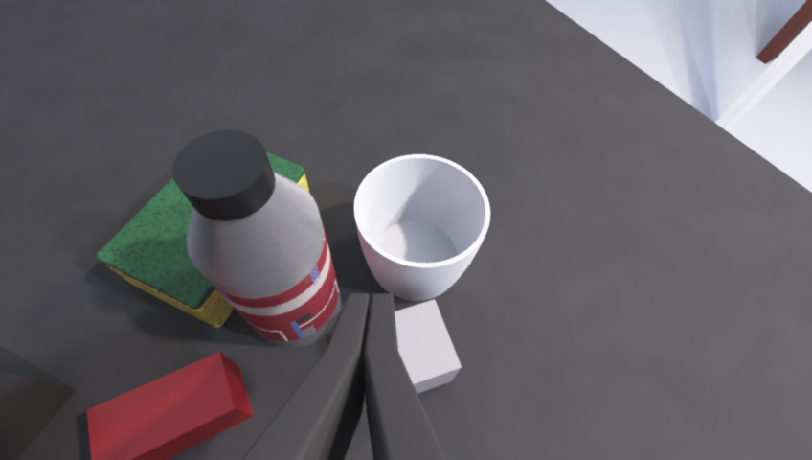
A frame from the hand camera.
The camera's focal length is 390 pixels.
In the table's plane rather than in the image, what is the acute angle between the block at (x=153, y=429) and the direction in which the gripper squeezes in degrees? 27
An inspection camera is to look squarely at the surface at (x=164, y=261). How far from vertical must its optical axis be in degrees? 0
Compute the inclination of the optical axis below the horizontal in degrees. 59
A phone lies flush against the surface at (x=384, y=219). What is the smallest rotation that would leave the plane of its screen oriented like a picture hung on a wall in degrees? 9
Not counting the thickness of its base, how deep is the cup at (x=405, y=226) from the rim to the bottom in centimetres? 5.9
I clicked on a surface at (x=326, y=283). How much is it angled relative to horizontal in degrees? 90
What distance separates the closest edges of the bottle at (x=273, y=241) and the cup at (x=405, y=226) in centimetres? 1.7
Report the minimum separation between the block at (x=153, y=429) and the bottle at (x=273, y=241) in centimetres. 1.9
